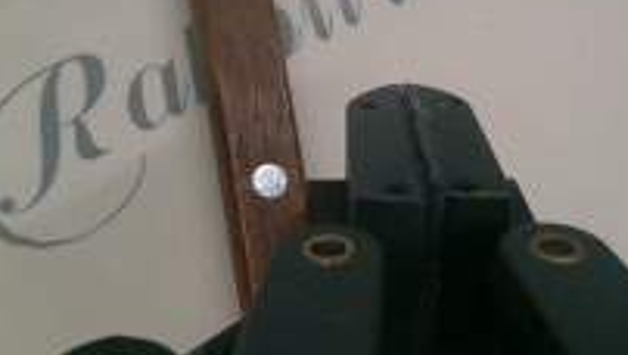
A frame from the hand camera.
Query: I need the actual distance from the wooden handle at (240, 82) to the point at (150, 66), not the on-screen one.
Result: 0.8 in
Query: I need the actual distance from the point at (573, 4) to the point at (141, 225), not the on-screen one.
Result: 4.4 in
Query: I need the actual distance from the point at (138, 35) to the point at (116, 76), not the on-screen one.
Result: 0.4 in
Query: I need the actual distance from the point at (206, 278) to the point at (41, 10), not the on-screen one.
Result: 2.4 in
